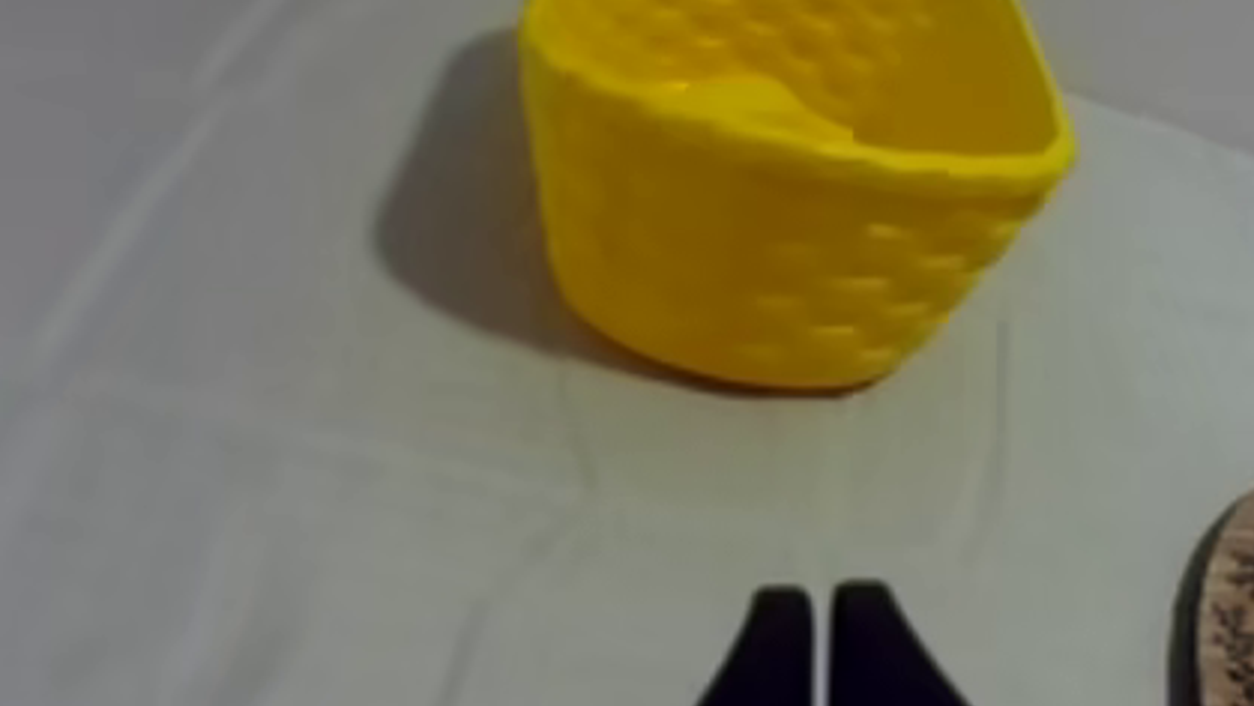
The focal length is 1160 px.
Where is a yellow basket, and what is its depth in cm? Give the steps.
Position in the image: (731, 228)
Edges: (520, 41), (1015, 231)
Apparent span = √((1015 − 520)² + (231 − 41)²) = 530 px
Physical span ≈ 17.4 cm
Depth = focal length × physical span ÷ apparent span = 1160 × 17.4 ÷ 530 = 38.1 cm
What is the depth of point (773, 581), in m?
0.367
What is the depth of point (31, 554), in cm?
28.8
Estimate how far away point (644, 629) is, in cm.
33.8
